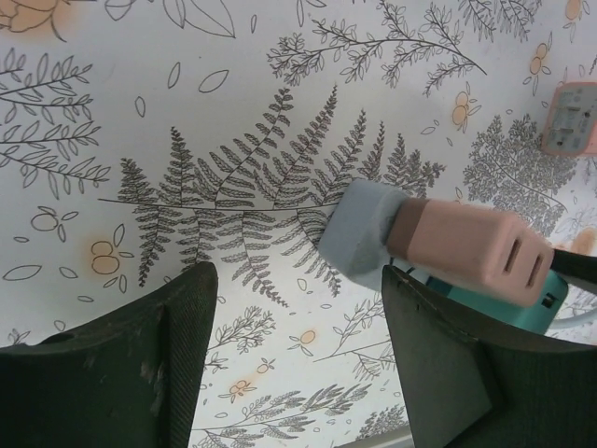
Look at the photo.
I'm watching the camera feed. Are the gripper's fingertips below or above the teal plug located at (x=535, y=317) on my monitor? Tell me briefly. In the 2D image, the gripper's fingertips are above the teal plug located at (x=535, y=317).
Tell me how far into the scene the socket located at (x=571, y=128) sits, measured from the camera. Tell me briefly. 8.4 in, roughly.
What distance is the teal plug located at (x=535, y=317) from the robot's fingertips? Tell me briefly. Estimated at 3.8 in.
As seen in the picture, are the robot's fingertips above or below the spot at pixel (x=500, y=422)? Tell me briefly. In the picture, the robot's fingertips are above the spot at pixel (x=500, y=422).
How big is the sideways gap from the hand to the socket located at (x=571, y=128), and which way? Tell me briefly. For the socket located at (x=571, y=128): 6.3 in right.
